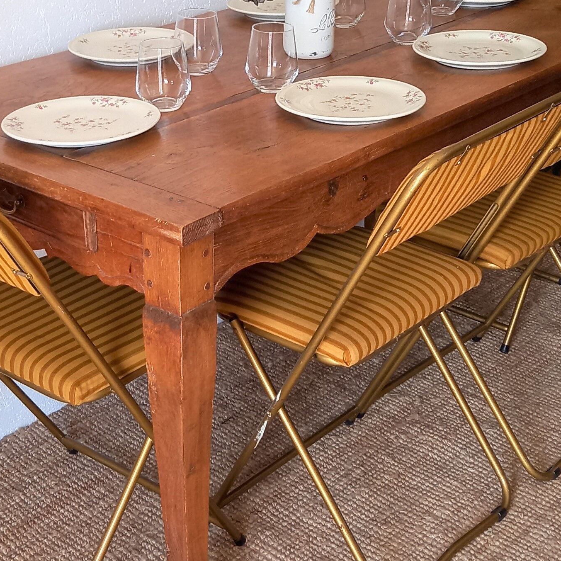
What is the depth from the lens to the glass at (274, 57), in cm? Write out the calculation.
Edges: (271, 22), (271, 93)
Physical size across the view ≈ 12.1 cm
Size in the image = 93 - 22 = 71 px
Focal length ≈ 1200 px
Depth = focal length · physical size / size in the image = 1200 · 12.1 / 71 = 204.5 cm
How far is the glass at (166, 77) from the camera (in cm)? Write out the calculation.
Edges: (163, 36), (163, 112)
Physical size across the view ≈ 12.7 cm
Size in the image = 112 - 36 = 76 px
Depth = focal length · physical size / size in the image = 1200 · 12.7 / 76 = 200.5 cm
